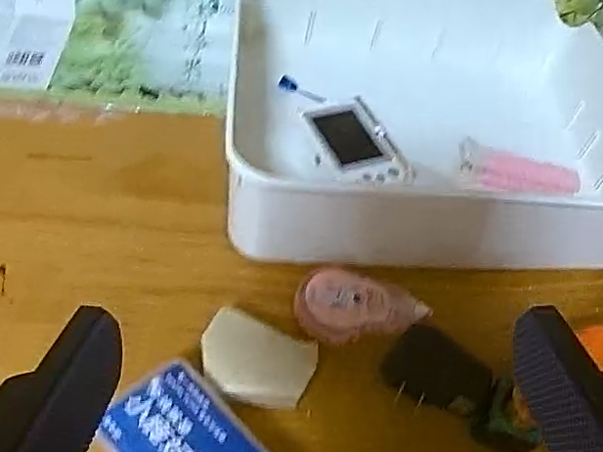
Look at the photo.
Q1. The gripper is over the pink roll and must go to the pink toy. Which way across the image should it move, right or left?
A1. left

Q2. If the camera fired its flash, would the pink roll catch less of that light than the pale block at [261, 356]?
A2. yes

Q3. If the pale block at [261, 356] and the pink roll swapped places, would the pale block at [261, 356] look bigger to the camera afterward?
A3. no

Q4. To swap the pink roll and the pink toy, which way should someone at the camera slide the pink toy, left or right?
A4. right

